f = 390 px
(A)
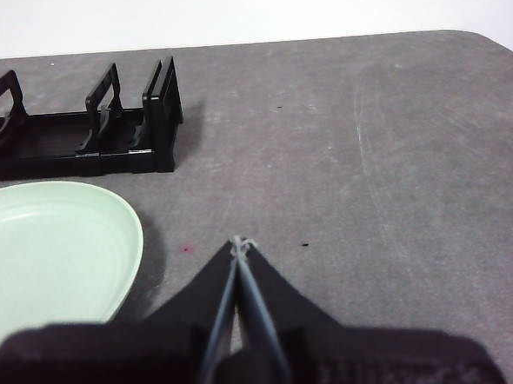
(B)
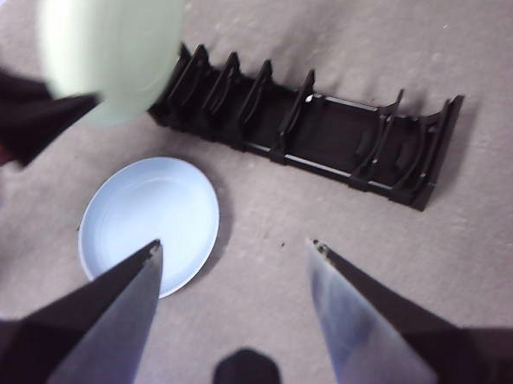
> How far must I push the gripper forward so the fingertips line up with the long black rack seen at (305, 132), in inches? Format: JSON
{"answer_in": 16.2}
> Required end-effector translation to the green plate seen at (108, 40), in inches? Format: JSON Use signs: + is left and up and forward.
{"left_in": 4.8, "up_in": 2.2, "forward_in": 10.6}
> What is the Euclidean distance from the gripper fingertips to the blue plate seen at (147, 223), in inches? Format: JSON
{"answer_in": 17.2}
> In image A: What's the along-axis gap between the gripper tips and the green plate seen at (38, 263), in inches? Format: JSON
{"answer_in": 5.2}
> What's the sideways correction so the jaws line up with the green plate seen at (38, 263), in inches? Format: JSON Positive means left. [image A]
{"left_in": 5.9}
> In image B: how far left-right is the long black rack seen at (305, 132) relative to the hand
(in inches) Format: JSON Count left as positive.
{"left_in": -3.5}
